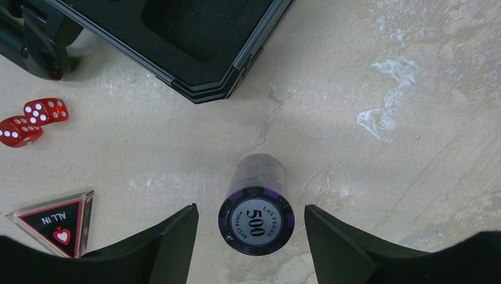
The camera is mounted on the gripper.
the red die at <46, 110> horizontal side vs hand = left
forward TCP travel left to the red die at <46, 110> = 6.2 cm
